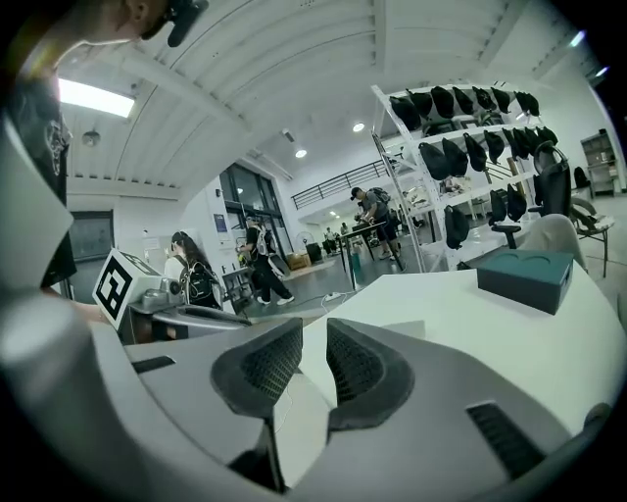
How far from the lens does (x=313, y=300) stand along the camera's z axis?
207.1 cm

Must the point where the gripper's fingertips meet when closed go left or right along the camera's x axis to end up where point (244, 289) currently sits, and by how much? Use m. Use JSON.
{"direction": "left", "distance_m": 1.603}

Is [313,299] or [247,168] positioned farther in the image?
[247,168]

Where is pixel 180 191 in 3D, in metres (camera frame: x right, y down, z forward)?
(-2.451, -1.004, 2.066)

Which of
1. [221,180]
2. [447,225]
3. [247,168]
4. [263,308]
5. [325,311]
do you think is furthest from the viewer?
[247,168]

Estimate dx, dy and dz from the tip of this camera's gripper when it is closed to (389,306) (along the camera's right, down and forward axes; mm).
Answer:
(259, 150, 351)

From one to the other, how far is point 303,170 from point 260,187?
200.1 centimetres

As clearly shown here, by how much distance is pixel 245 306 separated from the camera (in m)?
2.84

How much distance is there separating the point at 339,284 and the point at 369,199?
161.8cm

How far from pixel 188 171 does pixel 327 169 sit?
5.18 m

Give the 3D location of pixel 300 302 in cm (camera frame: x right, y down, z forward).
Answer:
(-22.9, 84.2, 216.1)

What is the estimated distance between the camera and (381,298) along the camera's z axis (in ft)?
1.75

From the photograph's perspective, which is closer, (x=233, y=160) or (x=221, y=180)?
(x=233, y=160)

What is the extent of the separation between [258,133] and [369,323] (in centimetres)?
234.5

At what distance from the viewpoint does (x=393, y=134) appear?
1.24 metres

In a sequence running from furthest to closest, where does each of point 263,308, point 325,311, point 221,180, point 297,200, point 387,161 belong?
point 297,200 → point 221,180 → point 263,308 → point 325,311 → point 387,161

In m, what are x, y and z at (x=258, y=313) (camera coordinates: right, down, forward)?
(-0.953, 1.107, 2.267)

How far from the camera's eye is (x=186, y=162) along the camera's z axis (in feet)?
5.38

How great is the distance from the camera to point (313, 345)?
393 mm

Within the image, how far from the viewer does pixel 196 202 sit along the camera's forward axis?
2.63 meters

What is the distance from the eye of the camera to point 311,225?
627.7 cm

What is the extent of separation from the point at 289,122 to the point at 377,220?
2122 mm

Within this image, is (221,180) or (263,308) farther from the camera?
(221,180)

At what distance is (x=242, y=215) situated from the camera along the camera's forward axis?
429.9cm

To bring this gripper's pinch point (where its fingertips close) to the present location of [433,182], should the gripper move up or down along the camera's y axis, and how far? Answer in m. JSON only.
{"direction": "up", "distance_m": 0.446}

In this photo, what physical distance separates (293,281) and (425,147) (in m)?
3.69

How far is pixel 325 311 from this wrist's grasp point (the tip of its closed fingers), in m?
1.63
